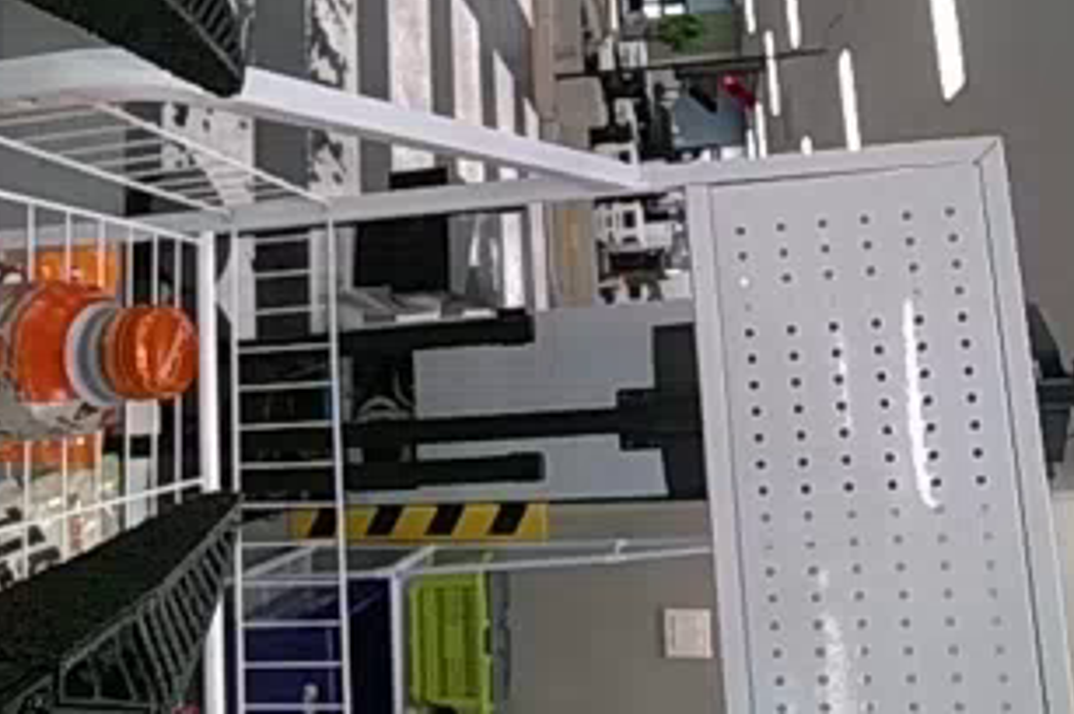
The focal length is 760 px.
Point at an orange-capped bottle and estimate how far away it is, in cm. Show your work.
Location: (36, 355)
Endpoints: (55, 285), (55, 435)
Apparent size = 435 - 285 = 150 px
Physical size ~ 5.9 cm
Depth = focal length * physical size / apparent size = 760 * 5.9 / 150 = 29.9 cm
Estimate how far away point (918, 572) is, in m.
0.44
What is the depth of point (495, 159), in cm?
40.2
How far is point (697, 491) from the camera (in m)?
1.47
